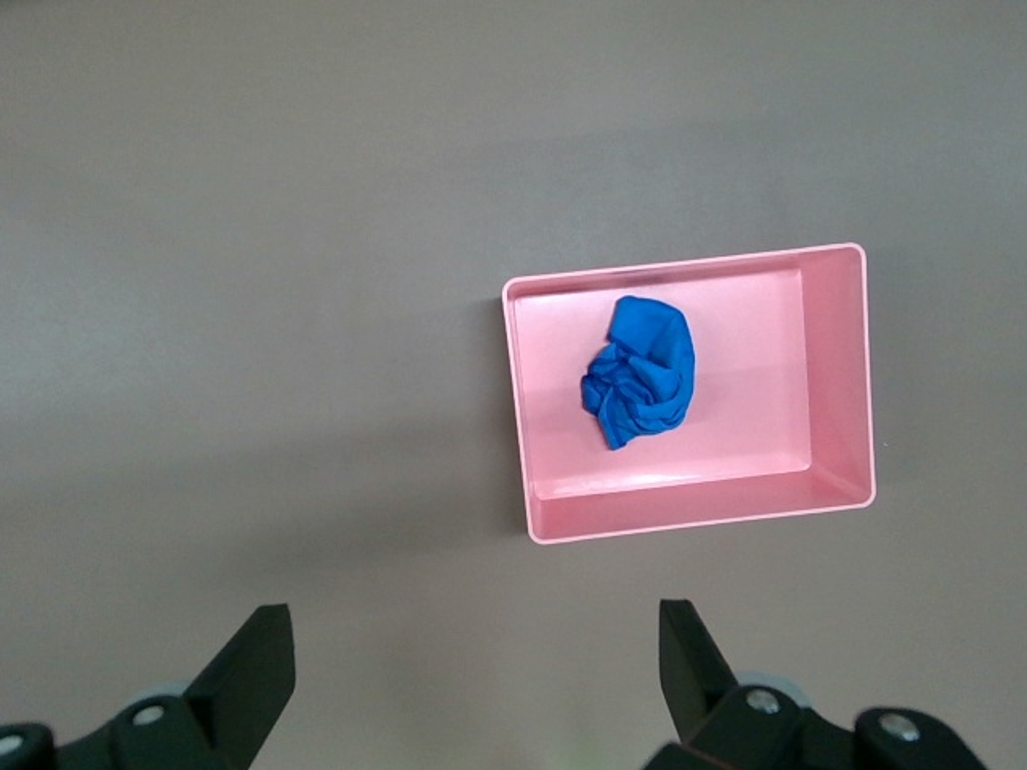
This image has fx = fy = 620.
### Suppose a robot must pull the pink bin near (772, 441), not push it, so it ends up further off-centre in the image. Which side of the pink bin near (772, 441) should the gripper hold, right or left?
Right

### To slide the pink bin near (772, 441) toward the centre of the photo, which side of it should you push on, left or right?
Right

